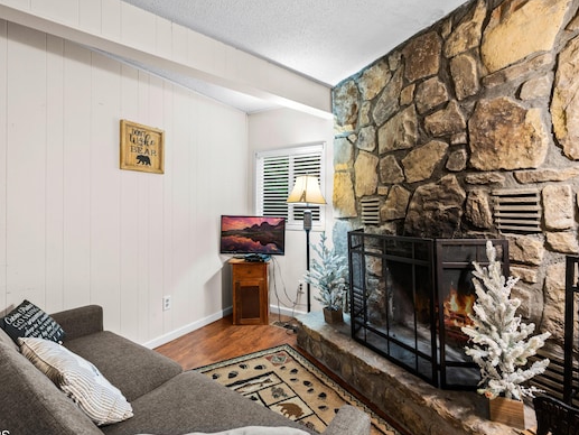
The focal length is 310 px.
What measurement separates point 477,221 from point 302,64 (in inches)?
75.6

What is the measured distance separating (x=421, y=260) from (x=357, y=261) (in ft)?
3.00

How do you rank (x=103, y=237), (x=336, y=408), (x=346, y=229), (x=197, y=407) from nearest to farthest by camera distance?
(x=197, y=407) → (x=336, y=408) → (x=103, y=237) → (x=346, y=229)

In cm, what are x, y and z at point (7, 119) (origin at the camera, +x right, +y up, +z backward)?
(-182, 63, -186)

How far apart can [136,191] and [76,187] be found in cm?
50

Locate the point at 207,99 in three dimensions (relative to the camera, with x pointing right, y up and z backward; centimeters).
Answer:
(-92, 132, -339)

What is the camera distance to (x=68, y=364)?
113cm

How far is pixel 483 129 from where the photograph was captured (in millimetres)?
1965

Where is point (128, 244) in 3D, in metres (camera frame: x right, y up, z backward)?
(-1.43, -0.24, -2.62)

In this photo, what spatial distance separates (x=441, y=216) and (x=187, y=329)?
2.61m

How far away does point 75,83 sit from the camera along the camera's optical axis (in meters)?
2.22

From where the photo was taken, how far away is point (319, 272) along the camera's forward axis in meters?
3.04

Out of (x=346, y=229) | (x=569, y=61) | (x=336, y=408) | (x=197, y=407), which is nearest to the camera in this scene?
(x=197, y=407)

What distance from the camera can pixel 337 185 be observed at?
3301 mm

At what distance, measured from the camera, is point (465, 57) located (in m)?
2.06

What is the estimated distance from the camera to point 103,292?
96.0 inches

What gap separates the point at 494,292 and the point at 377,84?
1.95 meters

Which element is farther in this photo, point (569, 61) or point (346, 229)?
point (346, 229)

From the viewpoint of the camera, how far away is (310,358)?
2.73m

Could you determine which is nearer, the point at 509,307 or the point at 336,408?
the point at 509,307

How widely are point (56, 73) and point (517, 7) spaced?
9.72ft

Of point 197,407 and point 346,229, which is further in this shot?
point 346,229

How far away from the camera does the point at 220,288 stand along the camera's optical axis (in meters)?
3.64
